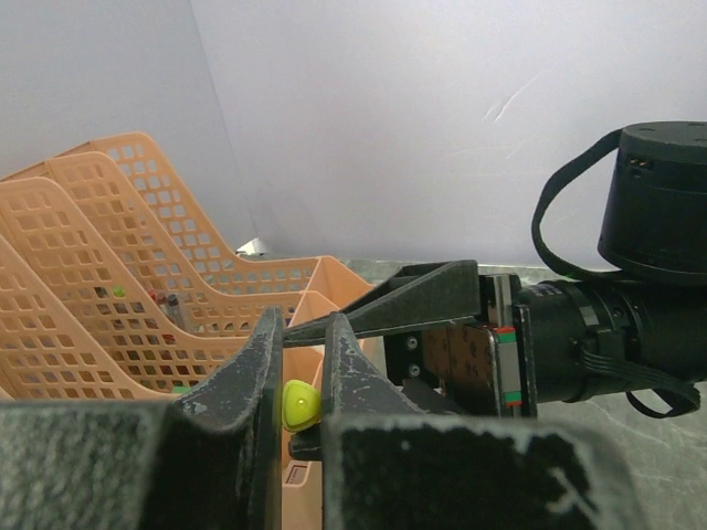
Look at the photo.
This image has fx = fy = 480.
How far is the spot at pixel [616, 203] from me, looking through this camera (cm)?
21.5 cm.
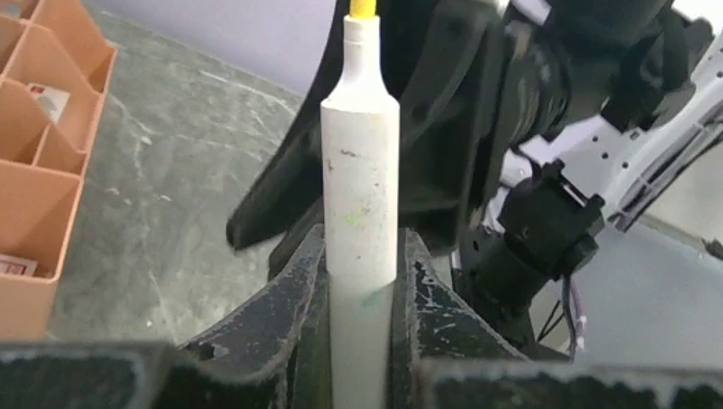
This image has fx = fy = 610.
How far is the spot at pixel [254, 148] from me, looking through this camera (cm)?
62.7 cm.
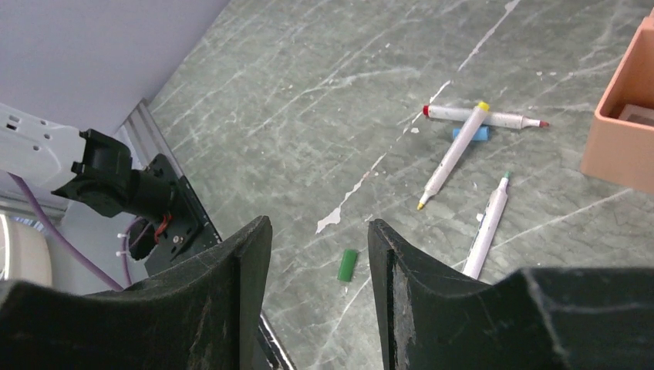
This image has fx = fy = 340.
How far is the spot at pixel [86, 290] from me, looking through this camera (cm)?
55.2 cm.
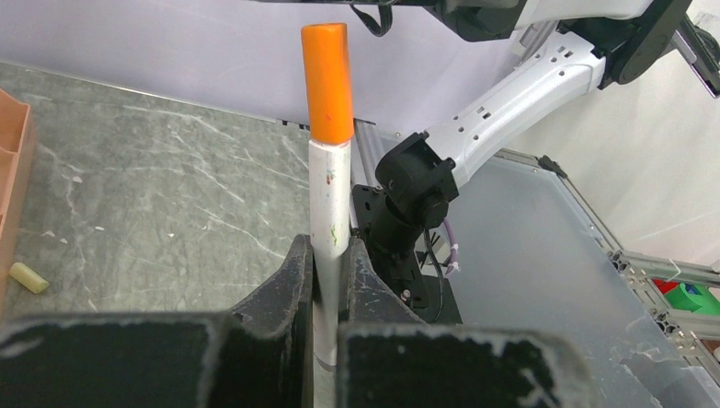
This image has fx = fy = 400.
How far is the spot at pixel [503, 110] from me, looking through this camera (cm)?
41.7 cm.
